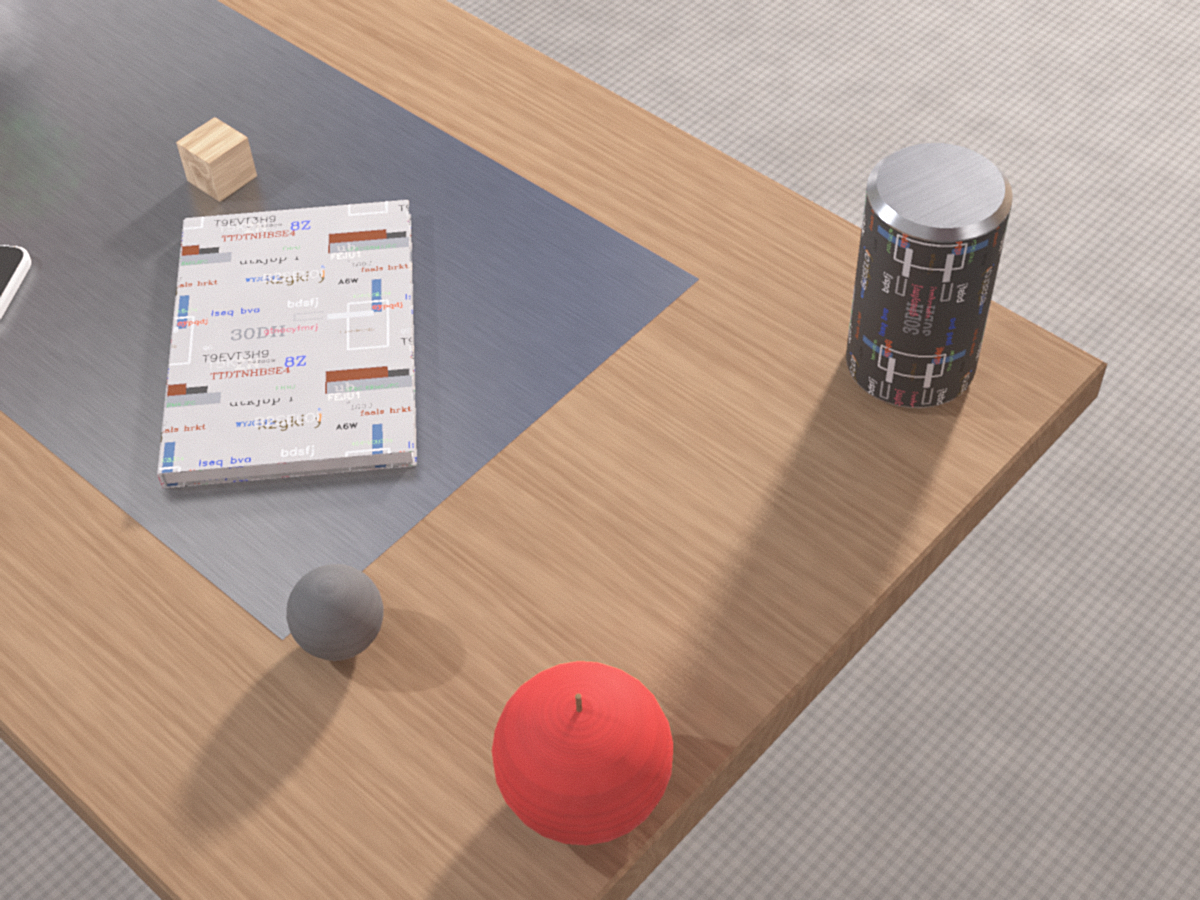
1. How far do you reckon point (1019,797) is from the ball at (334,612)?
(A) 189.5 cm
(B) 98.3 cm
(B)
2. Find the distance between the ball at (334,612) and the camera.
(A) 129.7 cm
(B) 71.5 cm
(B)
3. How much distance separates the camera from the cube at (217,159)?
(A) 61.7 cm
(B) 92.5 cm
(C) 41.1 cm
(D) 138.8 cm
(B)
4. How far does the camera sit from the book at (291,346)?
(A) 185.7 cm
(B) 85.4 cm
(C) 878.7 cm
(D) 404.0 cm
(B)
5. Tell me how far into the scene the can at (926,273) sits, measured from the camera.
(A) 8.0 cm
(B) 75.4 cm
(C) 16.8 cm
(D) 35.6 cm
(B)
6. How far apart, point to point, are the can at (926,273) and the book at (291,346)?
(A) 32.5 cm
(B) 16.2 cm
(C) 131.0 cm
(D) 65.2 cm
(A)
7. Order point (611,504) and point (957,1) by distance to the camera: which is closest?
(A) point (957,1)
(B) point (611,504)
(B)
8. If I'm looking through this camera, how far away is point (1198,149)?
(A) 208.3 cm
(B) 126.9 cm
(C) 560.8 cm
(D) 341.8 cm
(A)
